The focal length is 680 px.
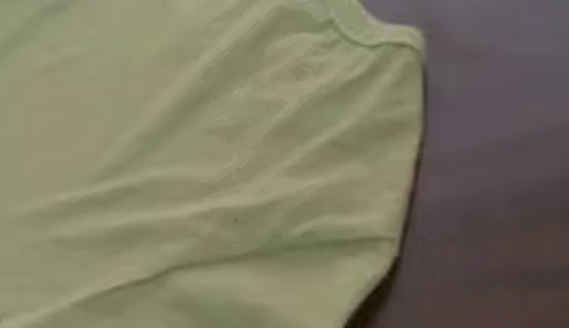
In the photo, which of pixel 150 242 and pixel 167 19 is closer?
pixel 150 242

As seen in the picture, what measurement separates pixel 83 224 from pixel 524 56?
0.217 m

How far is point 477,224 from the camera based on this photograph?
26.5 cm

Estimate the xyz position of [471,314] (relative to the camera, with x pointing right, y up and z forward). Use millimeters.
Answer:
(63, -52, 236)

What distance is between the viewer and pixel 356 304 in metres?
0.247

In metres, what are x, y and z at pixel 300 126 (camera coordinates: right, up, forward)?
(0.007, 0.017, 0.325)

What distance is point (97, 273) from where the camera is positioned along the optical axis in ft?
0.925

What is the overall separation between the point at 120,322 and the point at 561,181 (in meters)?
0.180

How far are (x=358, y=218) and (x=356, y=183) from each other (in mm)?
20

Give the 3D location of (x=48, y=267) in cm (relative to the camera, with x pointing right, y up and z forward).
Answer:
(-10.6, -4.6, 29.2)

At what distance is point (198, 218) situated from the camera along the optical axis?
288 millimetres

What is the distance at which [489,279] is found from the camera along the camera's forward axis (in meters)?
0.246

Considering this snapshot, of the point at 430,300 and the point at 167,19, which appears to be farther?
the point at 167,19

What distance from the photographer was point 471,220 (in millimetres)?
267

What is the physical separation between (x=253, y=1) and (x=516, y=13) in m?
0.146

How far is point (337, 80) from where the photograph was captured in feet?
1.127

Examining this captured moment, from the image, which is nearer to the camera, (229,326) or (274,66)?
(229,326)

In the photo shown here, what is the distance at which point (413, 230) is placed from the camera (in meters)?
0.269

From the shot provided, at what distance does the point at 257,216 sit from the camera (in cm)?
28.4

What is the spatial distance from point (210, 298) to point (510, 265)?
0.361 ft

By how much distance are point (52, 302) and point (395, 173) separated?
0.507ft
